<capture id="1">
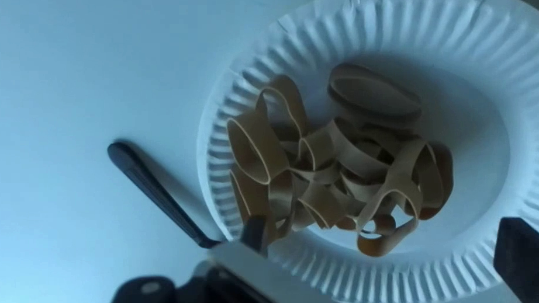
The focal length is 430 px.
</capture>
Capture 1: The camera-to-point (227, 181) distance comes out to 26.4 centimeters.
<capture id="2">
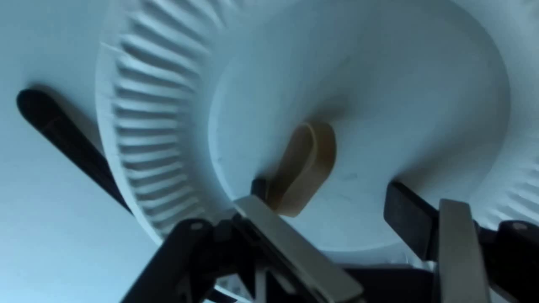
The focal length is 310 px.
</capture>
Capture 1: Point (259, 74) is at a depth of 21.6 centimeters.
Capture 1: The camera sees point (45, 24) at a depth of 23.2 centimeters.
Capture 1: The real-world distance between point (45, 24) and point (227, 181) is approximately 12.5 centimeters.
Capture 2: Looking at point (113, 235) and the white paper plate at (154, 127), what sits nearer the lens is the white paper plate at (154, 127).
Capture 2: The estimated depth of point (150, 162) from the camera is 14.2 centimeters.
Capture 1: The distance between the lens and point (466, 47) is 19.5 centimeters.
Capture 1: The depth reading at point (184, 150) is 26.5 centimeters.
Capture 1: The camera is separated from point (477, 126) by 22.6 centimeters.
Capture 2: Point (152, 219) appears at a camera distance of 15.1 centimeters.
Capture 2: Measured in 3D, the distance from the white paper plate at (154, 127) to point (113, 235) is 8.7 centimeters.
